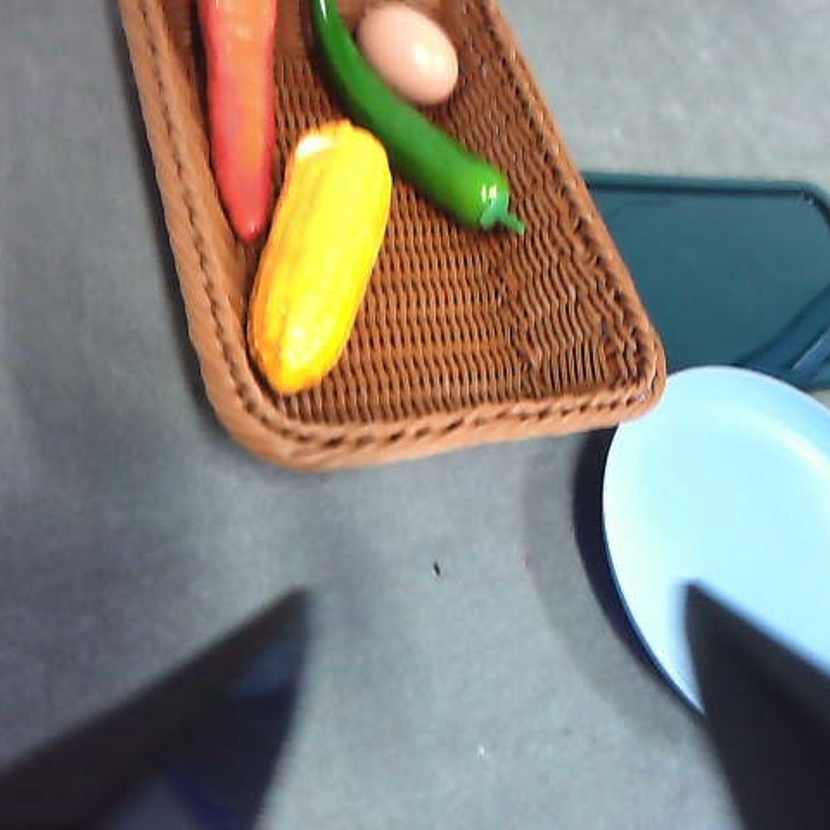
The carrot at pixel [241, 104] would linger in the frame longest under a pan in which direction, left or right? Left.
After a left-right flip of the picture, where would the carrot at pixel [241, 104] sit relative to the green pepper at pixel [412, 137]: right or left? Right.
